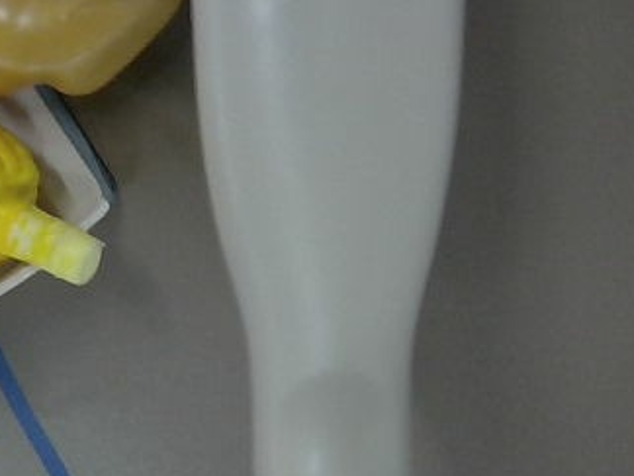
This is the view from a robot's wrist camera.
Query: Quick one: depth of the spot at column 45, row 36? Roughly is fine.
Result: 23 cm
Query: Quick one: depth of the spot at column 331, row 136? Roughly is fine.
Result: 13 cm
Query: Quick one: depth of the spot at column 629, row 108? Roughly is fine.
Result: 22 cm
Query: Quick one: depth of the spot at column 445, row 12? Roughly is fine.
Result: 14 cm
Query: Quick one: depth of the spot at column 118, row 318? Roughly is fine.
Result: 30 cm
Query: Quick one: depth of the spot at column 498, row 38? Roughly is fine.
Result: 23 cm
